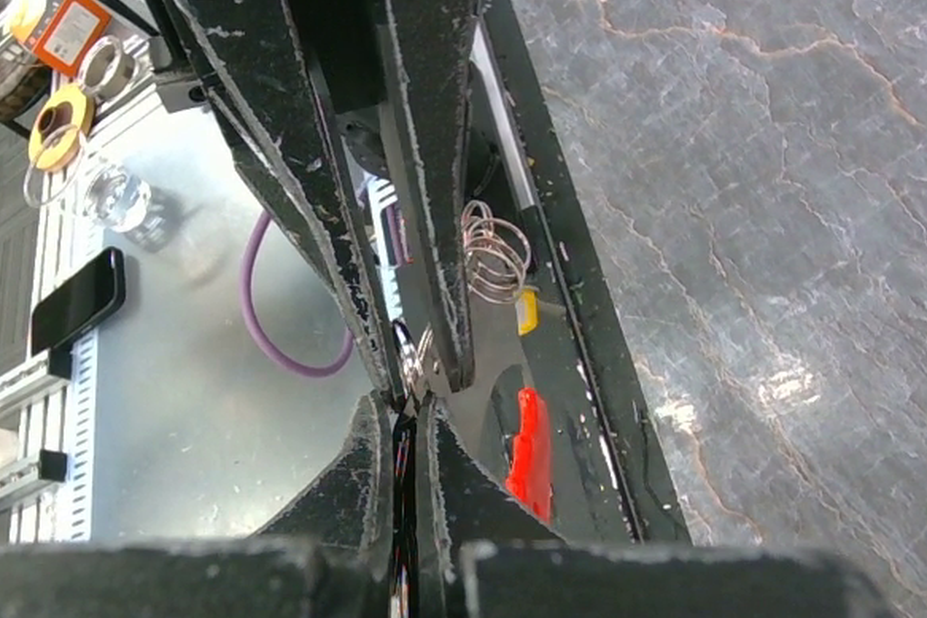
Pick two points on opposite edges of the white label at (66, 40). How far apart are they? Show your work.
Real span ≈ 7.4 cm
Endpoints: (56, 58), (85, 9)
Apparent span = √((85 - 56)² + (58 - 9)²) = 57 px
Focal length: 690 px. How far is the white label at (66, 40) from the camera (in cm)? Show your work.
Distance from the camera = focal length × real span / apparent span = 690 × 7.4 / 57 = 89.6 cm
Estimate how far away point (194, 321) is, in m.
0.627
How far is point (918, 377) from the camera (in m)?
0.331
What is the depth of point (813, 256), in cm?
37.3
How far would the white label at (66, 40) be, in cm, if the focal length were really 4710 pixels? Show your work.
Distance from the camera = focal length × real span / apparent span = 4710 × 7.4 / 57 = 611.5 cm
